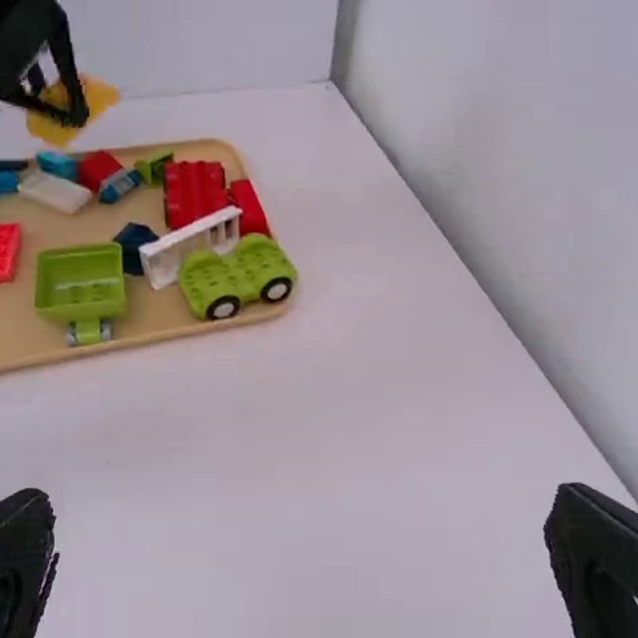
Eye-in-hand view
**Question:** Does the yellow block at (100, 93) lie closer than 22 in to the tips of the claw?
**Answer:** Yes.

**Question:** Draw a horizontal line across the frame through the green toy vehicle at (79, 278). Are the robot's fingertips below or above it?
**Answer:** Below.

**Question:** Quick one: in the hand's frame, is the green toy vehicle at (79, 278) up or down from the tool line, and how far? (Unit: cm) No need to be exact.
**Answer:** Down: 8 cm.

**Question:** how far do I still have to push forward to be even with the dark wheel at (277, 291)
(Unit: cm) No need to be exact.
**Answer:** 34 cm.

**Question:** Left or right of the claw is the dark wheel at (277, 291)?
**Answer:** Left.

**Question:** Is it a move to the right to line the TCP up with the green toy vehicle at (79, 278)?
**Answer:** No.

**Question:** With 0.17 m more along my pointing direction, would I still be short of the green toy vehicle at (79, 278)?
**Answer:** Yes.

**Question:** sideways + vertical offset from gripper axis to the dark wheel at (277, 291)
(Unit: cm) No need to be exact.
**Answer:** Left: 2 cm, then down: 9 cm.

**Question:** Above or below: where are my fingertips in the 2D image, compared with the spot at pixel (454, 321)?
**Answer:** Below.

